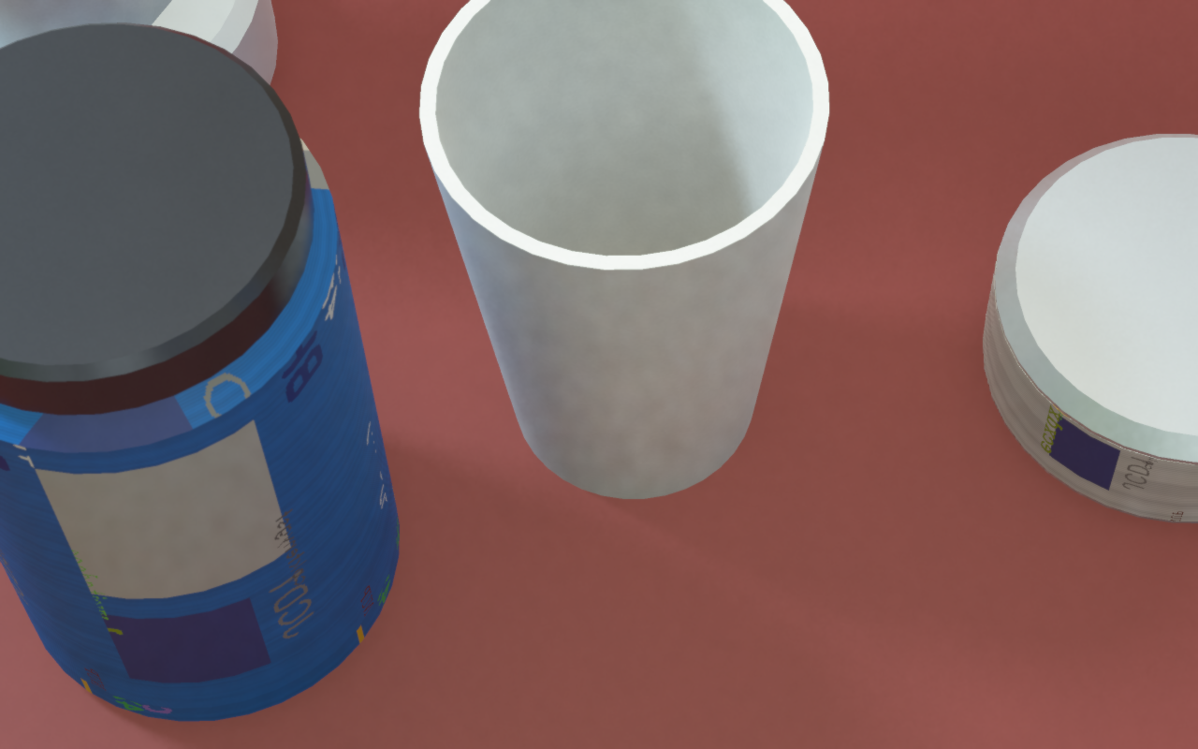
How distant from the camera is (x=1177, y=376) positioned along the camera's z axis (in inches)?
20.90

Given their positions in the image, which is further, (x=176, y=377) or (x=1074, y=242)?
(x=1074, y=242)

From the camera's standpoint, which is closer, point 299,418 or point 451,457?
point 299,418

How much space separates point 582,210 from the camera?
556 millimetres

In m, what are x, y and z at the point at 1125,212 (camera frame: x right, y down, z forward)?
(0.115, -0.035, 0.553)

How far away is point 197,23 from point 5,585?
0.452 ft

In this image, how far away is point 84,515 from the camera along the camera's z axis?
17.74 inches

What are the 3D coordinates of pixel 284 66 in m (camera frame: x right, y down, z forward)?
(-0.078, -0.076, 0.625)

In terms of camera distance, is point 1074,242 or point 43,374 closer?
point 43,374

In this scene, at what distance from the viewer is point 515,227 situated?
543 mm

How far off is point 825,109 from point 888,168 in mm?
129

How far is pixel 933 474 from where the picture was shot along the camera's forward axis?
22.06 inches

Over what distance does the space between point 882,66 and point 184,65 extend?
0.225 m

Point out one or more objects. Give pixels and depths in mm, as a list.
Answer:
- cup [627,178]: 551 mm

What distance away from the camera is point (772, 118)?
510 mm

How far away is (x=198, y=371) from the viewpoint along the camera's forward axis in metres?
0.426

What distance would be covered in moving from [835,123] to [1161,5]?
90 mm

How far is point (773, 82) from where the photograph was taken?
0.503 metres
